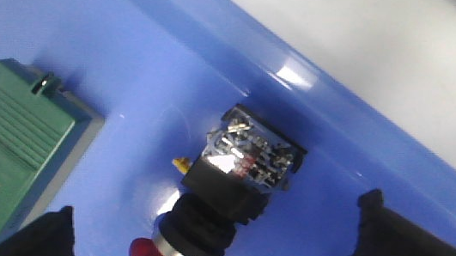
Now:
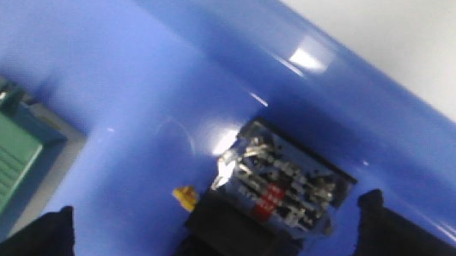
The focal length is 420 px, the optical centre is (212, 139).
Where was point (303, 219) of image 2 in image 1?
[268, 179]
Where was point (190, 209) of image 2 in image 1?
[185, 172]
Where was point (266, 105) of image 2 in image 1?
[246, 95]
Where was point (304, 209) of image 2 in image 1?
[269, 172]
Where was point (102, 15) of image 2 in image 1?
[120, 22]
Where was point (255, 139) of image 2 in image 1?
[235, 120]
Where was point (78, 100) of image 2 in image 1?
[99, 89]
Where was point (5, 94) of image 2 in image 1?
[46, 81]
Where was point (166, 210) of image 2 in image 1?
[166, 176]
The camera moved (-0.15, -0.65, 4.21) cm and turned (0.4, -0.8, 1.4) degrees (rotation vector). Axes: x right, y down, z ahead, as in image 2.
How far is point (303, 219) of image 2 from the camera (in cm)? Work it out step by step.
Same point in image 1: (268, 179)
Lens distortion: small
With the camera's turn undone = (268, 179) rotated by (-0.4, 0.8, -1.4) degrees = (275, 181)
Shift in y = 181 - 219 = -38 px
Pixels from centre = 181 - 139 = 42 px
Depth = (focal length × move down - pixels from centre × move ahead) / shift = (420 × (-0.65) - 42 × 4.21) / (-38) = (-273 - 176.82) / (-38) = -449.82 / (-38) = 11.8 cm
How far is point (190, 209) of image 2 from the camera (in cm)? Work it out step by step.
Same point in image 1: (185, 172)
Lens distortion: small
With the camera's turn undone = (185, 172) rotated by (-0.4, 0.8, -1.4) degrees = (192, 176)
Shift in y = 176 - 209 = -33 px
Pixels from centre = 176 - 139 = 37 px
Depth = (focal length × move down - pixels from centre × move ahead) / shift = (420 × (-0.65) - 37 × 4.21) / (-33) = (-273 - 155.77) / (-33) = -428.77 / (-33) = 13.0 cm
